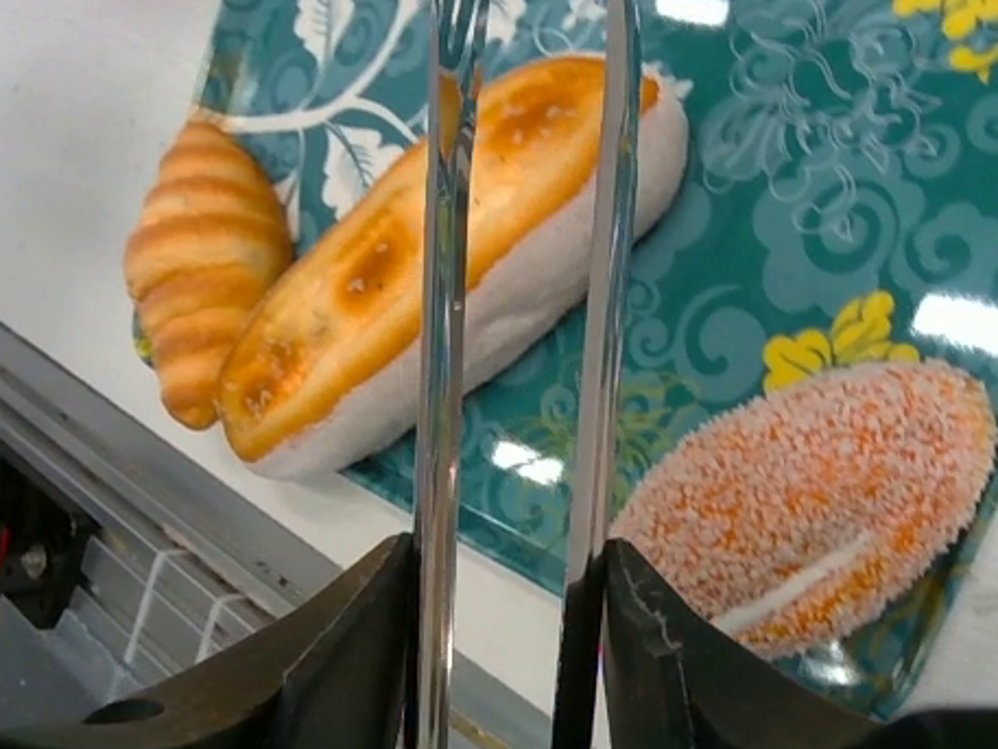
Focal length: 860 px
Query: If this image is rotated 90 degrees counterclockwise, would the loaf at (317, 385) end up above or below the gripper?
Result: Below.
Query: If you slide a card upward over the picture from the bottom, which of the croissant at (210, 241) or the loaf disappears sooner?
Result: The loaf.
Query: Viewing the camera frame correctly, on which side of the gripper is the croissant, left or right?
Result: Left.
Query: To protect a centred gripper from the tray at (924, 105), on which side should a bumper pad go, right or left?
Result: Right.
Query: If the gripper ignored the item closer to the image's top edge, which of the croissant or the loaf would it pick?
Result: The loaf.
